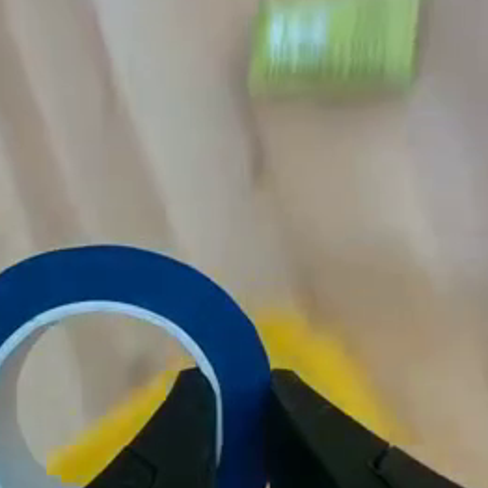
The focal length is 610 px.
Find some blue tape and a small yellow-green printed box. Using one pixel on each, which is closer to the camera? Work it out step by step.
Blue tape: pixel (103, 278), depth ≈ 10.1 cm
Small yellow-green printed box: pixel (334, 36), depth ≈ 18.8 cm
Compare the depths: 10.1 < 18.8
Answer: blue tape
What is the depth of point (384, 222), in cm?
20.0
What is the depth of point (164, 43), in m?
0.23
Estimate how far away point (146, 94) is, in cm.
23.9
